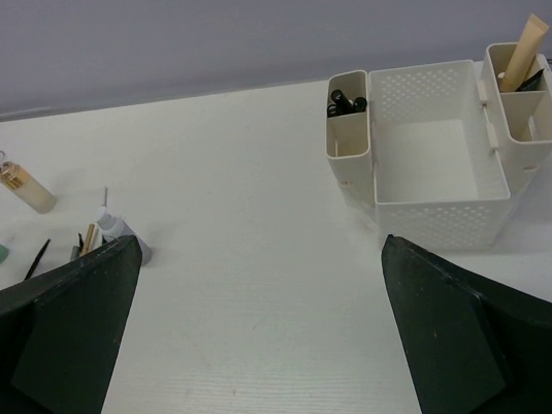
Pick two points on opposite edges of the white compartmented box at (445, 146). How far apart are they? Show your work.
Real size ≈ 22.1 cm
Edge pixels: (430, 64), (465, 249)
Size in the image = √((465 - 430)² + (249 - 64)²) = 188 px
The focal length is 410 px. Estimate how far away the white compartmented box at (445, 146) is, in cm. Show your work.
Distance from the camera = focal length × real size / size in the image = 410 × 22.1 / 188 = 48.2 cm
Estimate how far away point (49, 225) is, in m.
0.635
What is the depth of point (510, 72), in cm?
41.2
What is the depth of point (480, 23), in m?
0.584
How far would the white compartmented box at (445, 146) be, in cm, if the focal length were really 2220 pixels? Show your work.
Distance from the camera = focal length × real size / size in the image = 2220 × 22.1 / 188 = 261.0 cm
